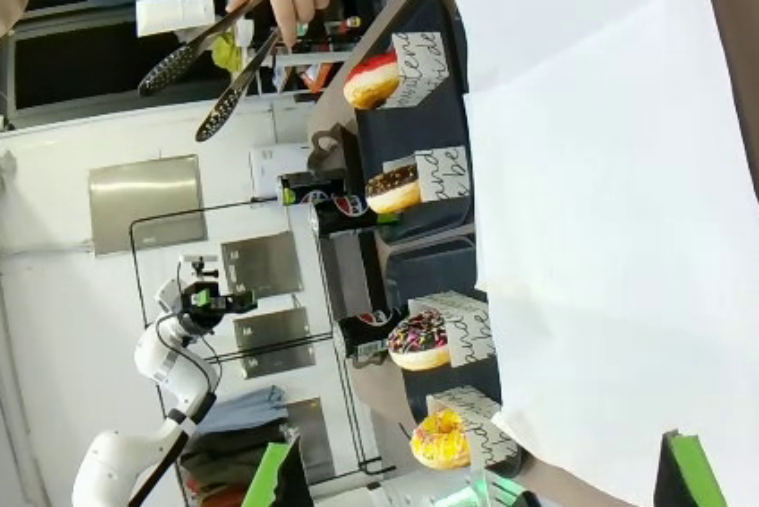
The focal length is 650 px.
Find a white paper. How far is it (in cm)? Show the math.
Position in the image: (444, 169)
Edge pixels: (439, 150), (447, 199)
Span in pixels = √((447 − 439)² + (199 − 150)²) = 50 px
True span ≈ 5.1 cm
Distance from the camera = focal length × true span / span in pixels = 650 × 5.1 / 50 = 66.3 cm
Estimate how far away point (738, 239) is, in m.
0.323
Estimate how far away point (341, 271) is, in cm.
119.6
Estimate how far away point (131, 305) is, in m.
4.026
